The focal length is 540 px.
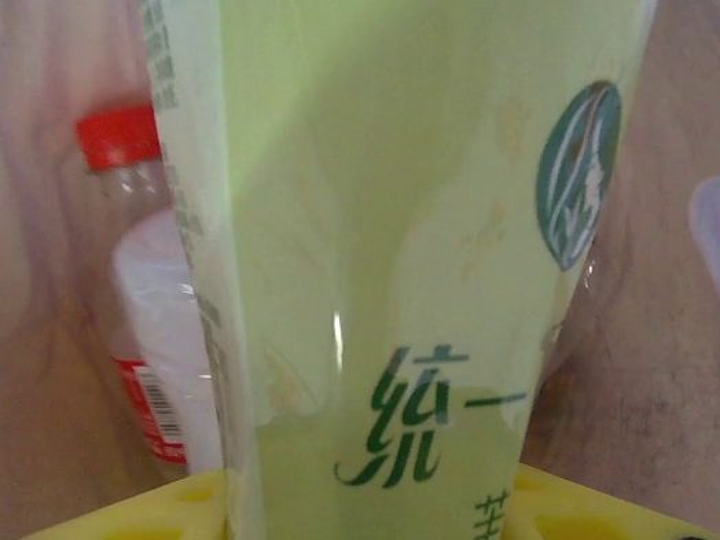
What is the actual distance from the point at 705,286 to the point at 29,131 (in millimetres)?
209

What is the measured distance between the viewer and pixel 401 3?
4.9 cm

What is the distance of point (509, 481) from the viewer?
0.206ft

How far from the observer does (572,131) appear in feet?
0.18

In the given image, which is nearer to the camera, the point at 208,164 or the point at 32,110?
the point at 208,164

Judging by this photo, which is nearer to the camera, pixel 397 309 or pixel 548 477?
pixel 397 309

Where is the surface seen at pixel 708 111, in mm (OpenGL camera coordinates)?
(93, 42, -144)

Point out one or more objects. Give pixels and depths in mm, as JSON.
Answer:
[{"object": "green-labelled bottle", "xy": [410, 221], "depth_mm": 54}]

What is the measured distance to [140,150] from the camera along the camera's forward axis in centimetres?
17.8

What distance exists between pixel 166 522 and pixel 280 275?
4.0cm

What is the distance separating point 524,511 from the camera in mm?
70

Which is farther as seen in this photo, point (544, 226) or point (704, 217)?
point (704, 217)

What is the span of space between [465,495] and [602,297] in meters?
0.17

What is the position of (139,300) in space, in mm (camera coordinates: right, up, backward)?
(-52, -7, -124)

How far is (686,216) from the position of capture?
0.16m

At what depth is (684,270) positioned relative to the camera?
6.70 inches

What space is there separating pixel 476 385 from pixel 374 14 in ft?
0.13

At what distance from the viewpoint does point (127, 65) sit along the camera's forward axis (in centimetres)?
17.3
